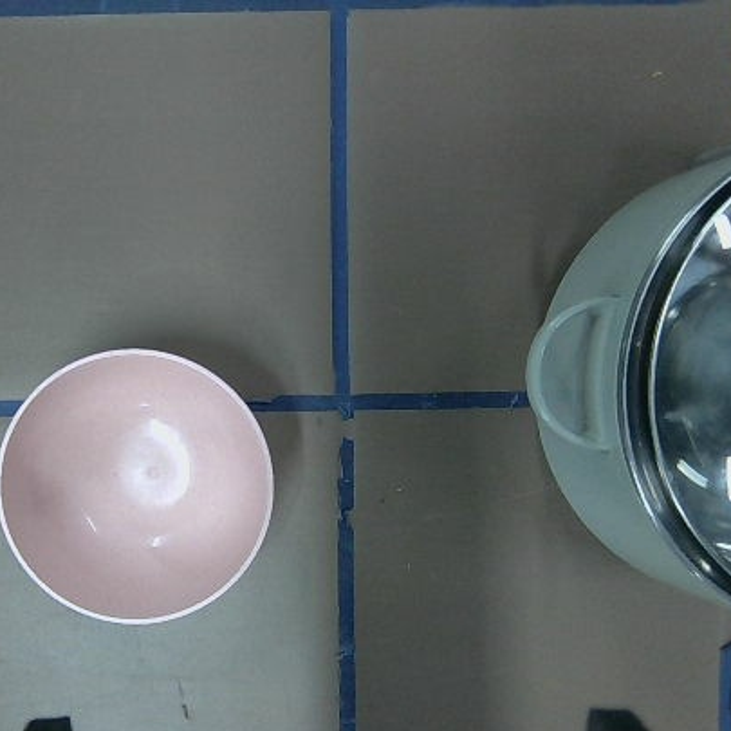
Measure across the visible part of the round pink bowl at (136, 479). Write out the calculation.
Real size ≈ 15.2 cm
Opposite edges: (134, 351), (134, 623)
Size in the image = 623 - 351 = 272 px
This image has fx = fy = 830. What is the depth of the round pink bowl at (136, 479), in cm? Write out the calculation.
Distance from the camera = focal length × real size / size in the image = 830 × 15.2 / 272 = 46.4 cm
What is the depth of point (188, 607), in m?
0.469
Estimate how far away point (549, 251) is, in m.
0.507
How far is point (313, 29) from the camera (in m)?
0.498
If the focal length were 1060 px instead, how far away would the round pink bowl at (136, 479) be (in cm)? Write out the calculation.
Distance from the camera = focal length × real size / size in the image = 1060 × 15.2 / 272 = 59.2 cm
